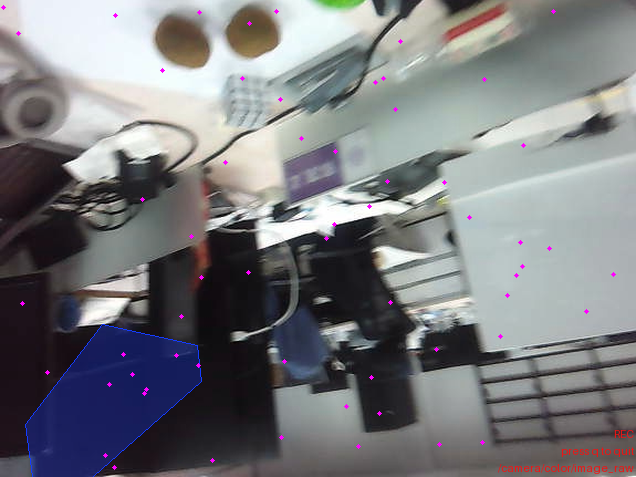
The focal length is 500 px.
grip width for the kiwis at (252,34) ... 62 millimetres
